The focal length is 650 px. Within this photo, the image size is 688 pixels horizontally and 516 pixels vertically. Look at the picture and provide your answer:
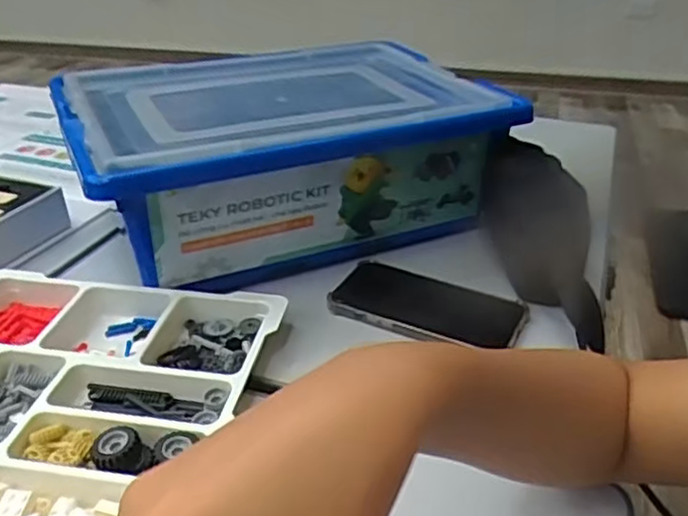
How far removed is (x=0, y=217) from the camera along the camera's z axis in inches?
24.28

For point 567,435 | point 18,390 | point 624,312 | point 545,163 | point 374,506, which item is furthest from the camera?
point 624,312

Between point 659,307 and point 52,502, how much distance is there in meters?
1.67

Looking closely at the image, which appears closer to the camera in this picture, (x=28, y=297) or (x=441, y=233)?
(x=28, y=297)

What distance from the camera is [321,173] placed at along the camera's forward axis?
0.56 metres

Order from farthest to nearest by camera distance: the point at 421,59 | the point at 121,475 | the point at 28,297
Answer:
the point at 421,59 → the point at 28,297 → the point at 121,475

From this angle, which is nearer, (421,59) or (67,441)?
(67,441)

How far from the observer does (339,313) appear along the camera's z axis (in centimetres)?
57.5

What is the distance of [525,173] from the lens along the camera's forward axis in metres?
0.64

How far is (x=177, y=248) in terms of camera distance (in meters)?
0.54

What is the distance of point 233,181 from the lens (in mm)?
518

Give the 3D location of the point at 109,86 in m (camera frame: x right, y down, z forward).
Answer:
(-0.235, -0.172, 0.655)

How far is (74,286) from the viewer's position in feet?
1.83

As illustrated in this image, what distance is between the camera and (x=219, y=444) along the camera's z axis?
19.5 centimetres

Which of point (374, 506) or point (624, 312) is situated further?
point (624, 312)

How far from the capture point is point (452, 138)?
23.30 inches

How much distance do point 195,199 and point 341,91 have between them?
0.803 feet

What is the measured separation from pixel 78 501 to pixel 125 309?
19.7cm

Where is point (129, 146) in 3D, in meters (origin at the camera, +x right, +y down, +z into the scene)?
(-0.181, -0.094, 0.550)

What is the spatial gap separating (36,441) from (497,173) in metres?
0.45

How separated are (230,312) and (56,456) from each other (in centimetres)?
17.8

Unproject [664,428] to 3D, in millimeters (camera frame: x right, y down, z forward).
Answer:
(178, 95, 362)

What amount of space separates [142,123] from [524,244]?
1.337 feet
